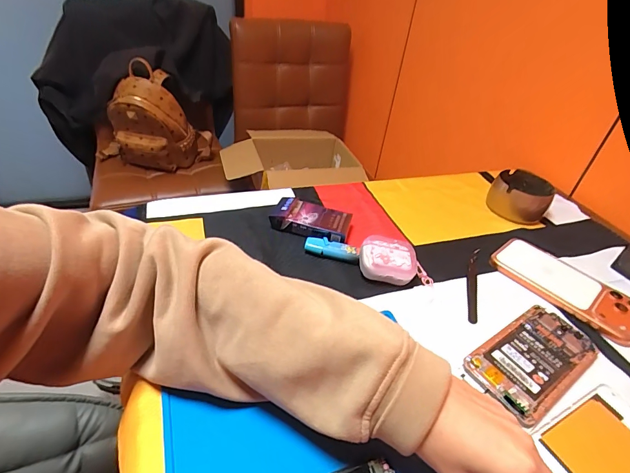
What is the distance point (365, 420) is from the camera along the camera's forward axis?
9.44 inches

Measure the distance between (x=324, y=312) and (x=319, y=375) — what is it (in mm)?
42

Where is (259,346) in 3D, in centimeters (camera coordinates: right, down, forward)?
(-3.9, 7.7, 26.3)

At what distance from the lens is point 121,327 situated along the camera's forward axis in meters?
0.27

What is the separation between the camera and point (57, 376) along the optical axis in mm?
303

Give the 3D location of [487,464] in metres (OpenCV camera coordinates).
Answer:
(0.102, 0.136, 0.221)

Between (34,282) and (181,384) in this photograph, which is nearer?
(34,282)

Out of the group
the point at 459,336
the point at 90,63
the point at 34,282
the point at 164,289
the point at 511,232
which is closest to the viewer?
the point at 34,282

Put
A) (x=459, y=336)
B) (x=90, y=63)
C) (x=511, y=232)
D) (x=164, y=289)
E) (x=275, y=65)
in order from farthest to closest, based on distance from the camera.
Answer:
(x=275, y=65)
(x=90, y=63)
(x=511, y=232)
(x=459, y=336)
(x=164, y=289)

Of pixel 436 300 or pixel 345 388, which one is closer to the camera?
pixel 345 388

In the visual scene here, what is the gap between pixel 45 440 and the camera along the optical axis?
0.45 m

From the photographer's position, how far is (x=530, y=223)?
56.8 cm

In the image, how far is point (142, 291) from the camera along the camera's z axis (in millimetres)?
278

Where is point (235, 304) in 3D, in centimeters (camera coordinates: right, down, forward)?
(-5.9, 5.0, 27.5)

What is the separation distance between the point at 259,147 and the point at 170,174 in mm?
299

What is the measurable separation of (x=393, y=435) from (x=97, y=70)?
3.855 feet

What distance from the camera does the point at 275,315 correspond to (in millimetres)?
263

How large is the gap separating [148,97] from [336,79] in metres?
0.63

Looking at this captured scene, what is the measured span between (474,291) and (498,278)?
4.8 centimetres

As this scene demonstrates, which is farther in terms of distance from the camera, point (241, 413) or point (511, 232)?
point (511, 232)

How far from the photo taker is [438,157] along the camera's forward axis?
1.59m

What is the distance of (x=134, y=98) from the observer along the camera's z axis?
3.300 feet

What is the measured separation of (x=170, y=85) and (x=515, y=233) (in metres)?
1.06
